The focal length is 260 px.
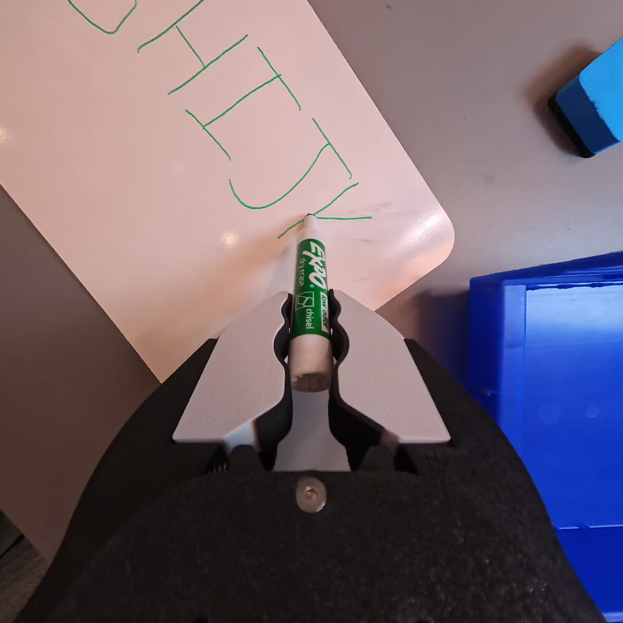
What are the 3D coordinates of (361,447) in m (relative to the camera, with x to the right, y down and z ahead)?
(0.014, 0.037, 0.071)

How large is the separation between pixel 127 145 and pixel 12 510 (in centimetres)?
28.0

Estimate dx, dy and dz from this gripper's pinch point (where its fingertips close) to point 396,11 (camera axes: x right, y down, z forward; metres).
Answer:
(0.055, -0.185, 0.024)

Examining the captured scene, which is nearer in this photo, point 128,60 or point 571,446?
point 128,60

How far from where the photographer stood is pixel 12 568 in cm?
95.4

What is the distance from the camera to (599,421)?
0.192m

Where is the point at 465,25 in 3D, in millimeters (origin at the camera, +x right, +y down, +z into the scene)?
(100, -185, 169)

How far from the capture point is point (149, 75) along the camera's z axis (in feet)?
0.556

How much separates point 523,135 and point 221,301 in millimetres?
234

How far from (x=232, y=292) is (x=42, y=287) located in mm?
131

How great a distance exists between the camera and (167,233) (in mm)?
179

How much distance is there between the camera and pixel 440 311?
0.611 feet

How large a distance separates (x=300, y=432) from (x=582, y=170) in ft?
0.881

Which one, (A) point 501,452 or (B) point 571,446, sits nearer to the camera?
(A) point 501,452

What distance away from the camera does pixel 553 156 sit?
17.7 cm

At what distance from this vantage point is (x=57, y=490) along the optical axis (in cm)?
19.5

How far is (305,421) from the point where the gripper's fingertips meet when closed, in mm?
102

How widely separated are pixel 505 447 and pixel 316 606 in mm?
51

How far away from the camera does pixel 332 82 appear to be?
171mm

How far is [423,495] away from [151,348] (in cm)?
19.2

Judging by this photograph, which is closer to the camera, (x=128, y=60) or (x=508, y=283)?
(x=508, y=283)

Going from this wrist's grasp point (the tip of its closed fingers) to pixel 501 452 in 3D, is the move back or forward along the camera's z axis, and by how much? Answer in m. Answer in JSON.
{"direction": "back", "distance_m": 0.084}

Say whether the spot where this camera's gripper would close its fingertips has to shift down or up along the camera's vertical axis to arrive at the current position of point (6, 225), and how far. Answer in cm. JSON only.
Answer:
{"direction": "up", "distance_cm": 5.0}

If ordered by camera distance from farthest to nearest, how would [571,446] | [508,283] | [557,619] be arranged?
[571,446] > [508,283] > [557,619]

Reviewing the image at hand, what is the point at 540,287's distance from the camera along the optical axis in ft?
0.592

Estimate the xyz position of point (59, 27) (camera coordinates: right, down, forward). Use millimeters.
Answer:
(-160, -180, 166)

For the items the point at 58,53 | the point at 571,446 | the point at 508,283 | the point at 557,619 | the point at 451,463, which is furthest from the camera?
the point at 571,446
